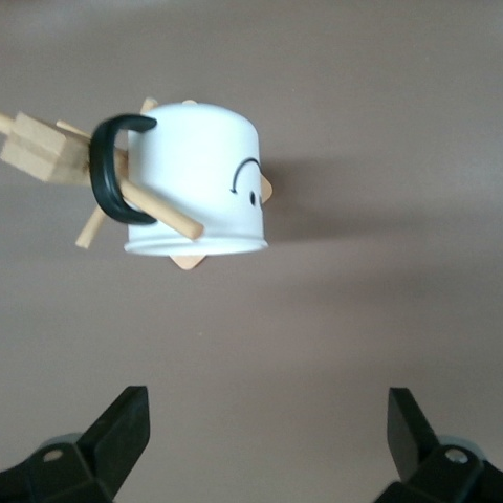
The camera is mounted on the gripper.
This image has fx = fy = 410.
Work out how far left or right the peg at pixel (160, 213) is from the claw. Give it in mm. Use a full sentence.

Lining my fingers up with the peg at pixel (160, 213) takes a sideways move of 60 mm to the left.

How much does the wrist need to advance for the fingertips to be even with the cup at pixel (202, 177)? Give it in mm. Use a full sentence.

The fingertips would draw even with the cup at pixel (202, 177) after a forward move of 99 mm.

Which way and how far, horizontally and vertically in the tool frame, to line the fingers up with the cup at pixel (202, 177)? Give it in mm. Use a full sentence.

It's 47 mm to the left and 103 mm up in the gripper's frame.

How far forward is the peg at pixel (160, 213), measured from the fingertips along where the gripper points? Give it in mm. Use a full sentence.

Measured along the approach axis, the fingertips are short of the peg at pixel (160, 213) by 56 mm.

